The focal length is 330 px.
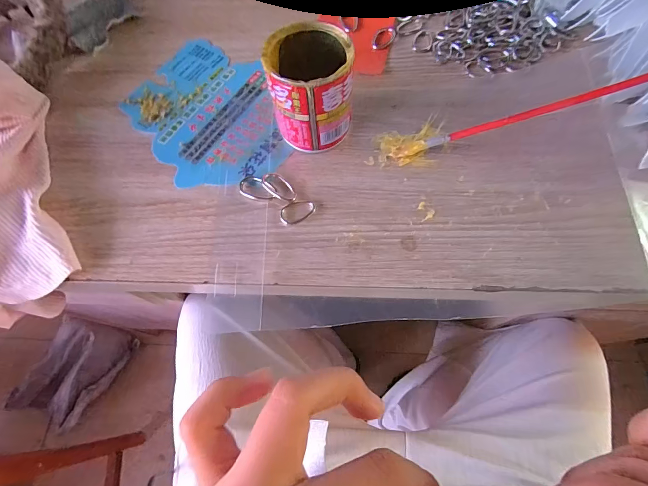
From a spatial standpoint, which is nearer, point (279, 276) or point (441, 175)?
point (279, 276)

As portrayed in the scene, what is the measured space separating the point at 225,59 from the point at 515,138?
285 millimetres

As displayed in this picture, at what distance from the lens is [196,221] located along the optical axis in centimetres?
26.5

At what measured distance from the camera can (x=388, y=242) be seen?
252mm

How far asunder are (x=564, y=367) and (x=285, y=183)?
1.456ft

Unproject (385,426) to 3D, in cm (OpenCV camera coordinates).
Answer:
(13.1, 38.9, 68.9)

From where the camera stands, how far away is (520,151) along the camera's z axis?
277mm

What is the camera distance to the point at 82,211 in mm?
277

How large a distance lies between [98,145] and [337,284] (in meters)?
0.251

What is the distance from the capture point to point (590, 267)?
23.7 centimetres

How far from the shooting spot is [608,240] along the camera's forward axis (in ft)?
0.786

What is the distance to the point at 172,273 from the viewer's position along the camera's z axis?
0.817 ft

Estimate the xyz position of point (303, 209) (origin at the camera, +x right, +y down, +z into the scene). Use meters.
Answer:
(-0.016, -0.026, 0.265)

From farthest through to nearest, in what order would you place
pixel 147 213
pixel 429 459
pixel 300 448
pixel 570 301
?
1. pixel 570 301
2. pixel 429 459
3. pixel 147 213
4. pixel 300 448

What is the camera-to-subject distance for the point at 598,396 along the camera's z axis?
424 mm

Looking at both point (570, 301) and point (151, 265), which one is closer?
point (151, 265)

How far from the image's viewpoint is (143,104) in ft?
1.034

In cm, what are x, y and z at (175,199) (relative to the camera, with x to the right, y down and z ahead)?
(-12.2, -3.6, 27.6)

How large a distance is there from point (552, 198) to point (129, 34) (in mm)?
437

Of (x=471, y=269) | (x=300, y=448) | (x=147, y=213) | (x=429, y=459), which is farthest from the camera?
(x=429, y=459)

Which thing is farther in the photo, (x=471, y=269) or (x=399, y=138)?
(x=399, y=138)

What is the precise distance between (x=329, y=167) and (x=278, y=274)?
0.337ft

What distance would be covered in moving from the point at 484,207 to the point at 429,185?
0.149ft
